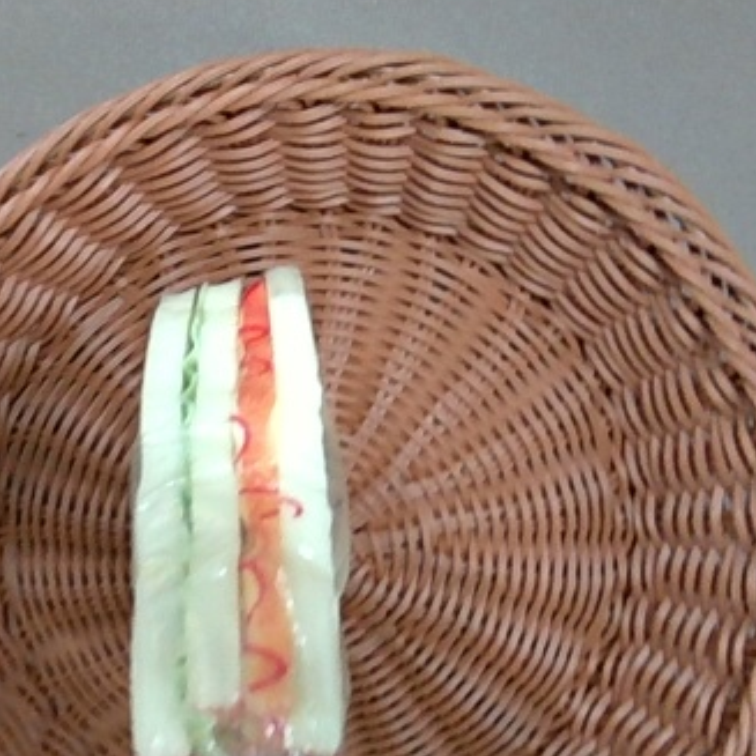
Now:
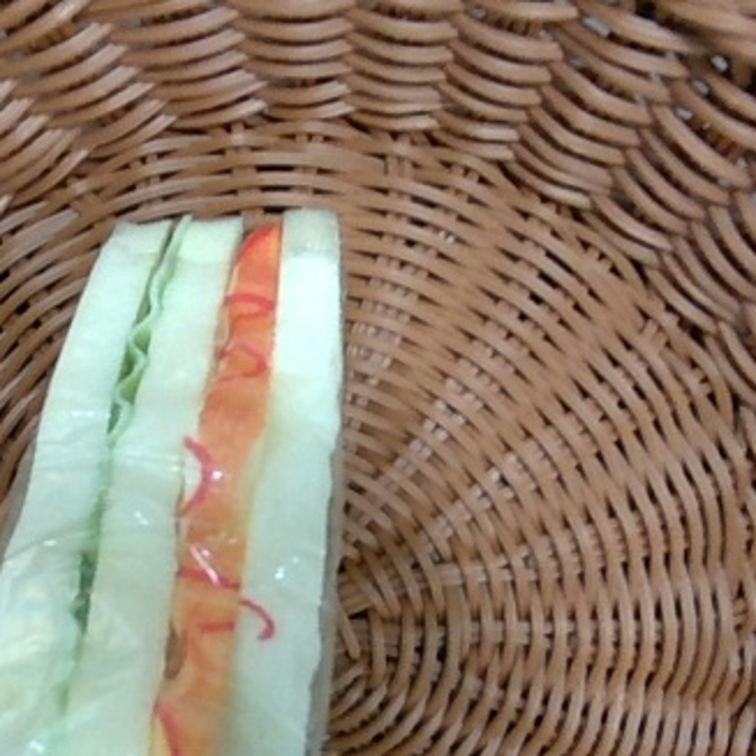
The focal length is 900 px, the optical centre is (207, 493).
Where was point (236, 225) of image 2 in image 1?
[237, 283]
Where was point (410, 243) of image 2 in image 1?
[345, 279]
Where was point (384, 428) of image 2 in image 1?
[352, 401]
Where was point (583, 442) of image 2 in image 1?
[484, 386]
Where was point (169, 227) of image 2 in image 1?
[195, 292]
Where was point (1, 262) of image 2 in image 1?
[78, 340]
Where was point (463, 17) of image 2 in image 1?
[348, 140]
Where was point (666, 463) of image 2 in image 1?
[542, 390]
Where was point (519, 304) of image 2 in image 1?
[423, 304]
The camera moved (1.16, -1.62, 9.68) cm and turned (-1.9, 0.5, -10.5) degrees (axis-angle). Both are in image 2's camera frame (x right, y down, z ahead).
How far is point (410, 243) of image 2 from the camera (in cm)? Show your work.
In image 1: (345, 279)
Lens distortion: small
Corrected for the turn = (345, 279) rotated by (1.9, -0.5, 10.5) degrees = (378, 276)
Disparity in y = 276 - 243 = 33 px
Pixels from centre = 276 - 493 = -217 px
Depth = (focal length · move down - pixels from centre · move ahead) / disparity = (900 · (-1.62) - (-217) · 9.68) / 33 = (-1458 - (-2100.56)) / 33 = 642.56 / 33 = 19.5 cm
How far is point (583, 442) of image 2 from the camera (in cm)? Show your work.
In image 1: (484, 386)
Lens distortion: small
Corrected for the turn = (484, 386) rotated by (1.9, -0.5, 10.5) degrees = (494, 408)
Disparity in x = 494 - 583 = -89 px
Pixels from centre = 494 - 207 = 287 px
Depth = (focal length · move right - pixels from centre · move ahead) / disparity = (900 · 1.16 - 287 · 9.68) / (-89) = (1044 - 2778.16) / (-89) = -1734.16 / (-89) = 19.5 cm
